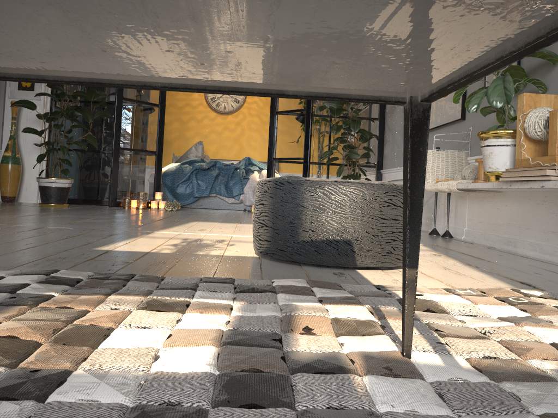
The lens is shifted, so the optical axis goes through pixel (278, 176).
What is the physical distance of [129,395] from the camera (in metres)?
0.61

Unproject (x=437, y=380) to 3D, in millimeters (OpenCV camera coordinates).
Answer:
(238, 307, 723)

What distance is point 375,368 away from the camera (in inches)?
29.1

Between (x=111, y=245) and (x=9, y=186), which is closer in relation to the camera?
(x=111, y=245)

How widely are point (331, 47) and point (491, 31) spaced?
170mm

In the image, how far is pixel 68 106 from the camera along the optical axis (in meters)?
5.18

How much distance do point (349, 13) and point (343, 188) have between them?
1385 millimetres

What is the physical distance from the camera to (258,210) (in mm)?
2020

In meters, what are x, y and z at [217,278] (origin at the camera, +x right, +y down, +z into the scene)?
(-0.18, 0.30, 1.39)

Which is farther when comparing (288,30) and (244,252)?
(244,252)

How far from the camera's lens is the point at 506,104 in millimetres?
2645

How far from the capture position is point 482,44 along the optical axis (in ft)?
1.69

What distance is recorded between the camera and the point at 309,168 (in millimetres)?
5386

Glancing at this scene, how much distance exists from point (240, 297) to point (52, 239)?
1487mm

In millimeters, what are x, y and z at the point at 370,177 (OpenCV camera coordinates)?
(1109, 20, 5857)

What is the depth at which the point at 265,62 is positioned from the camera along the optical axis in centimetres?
63

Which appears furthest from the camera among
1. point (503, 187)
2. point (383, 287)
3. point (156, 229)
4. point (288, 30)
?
point (156, 229)

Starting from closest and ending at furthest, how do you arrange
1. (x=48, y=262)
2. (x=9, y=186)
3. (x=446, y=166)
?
1. (x=48, y=262)
2. (x=446, y=166)
3. (x=9, y=186)

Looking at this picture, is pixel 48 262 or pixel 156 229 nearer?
pixel 48 262

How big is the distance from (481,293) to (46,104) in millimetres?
5467

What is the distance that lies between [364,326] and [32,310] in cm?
68

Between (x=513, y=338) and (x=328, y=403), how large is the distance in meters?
0.52

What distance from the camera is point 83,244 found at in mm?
2173
